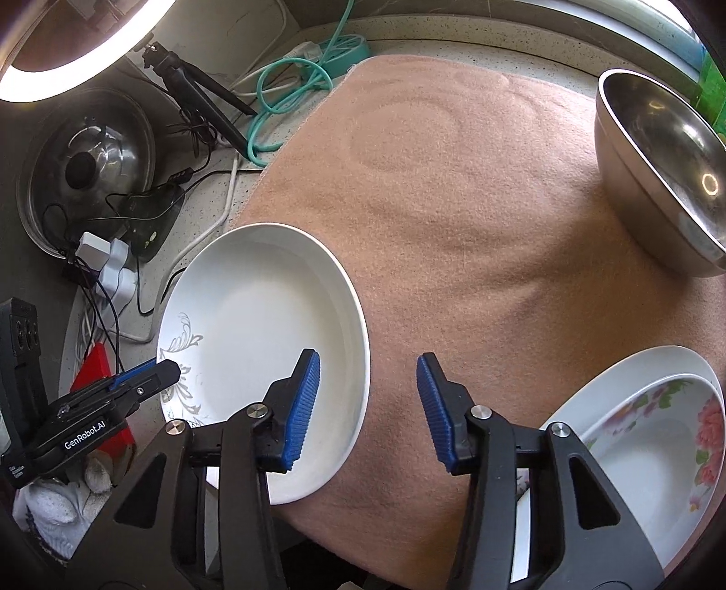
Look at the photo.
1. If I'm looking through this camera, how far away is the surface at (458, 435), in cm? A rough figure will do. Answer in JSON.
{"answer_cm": 7}
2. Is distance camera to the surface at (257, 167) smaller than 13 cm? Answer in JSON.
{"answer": false}
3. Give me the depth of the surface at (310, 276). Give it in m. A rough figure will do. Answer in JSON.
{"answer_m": 0.16}
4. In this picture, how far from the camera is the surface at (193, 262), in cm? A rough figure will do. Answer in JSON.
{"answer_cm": 19}
